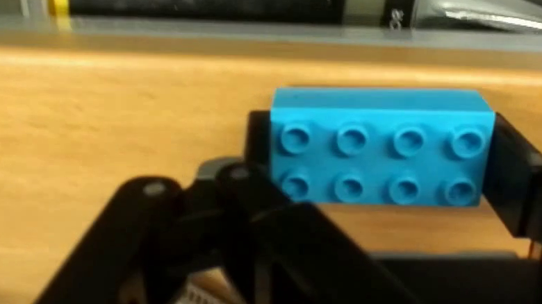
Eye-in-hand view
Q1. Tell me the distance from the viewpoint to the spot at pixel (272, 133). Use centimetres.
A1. 15.4 cm

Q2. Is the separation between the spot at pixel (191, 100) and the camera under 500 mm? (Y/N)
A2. Y

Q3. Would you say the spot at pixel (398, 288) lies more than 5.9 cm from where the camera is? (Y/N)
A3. Y

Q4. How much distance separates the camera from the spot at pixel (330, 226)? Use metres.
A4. 0.095 m

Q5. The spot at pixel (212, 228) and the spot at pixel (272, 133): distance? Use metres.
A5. 0.046 m

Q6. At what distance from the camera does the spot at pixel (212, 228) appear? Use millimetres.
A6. 116 mm

